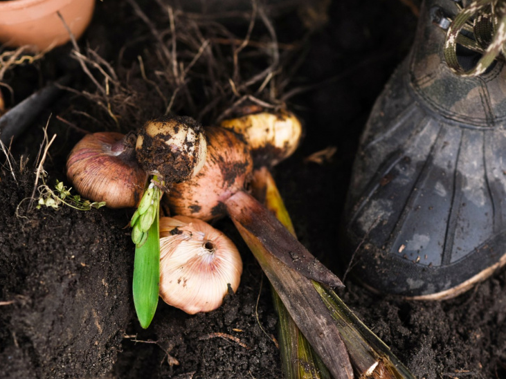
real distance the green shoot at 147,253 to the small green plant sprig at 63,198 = 5 cm
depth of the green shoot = 35 cm
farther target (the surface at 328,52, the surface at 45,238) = The surface at 328,52
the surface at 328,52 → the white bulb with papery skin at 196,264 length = 21 cm
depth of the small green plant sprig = 34 cm
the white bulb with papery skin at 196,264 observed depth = 36 cm
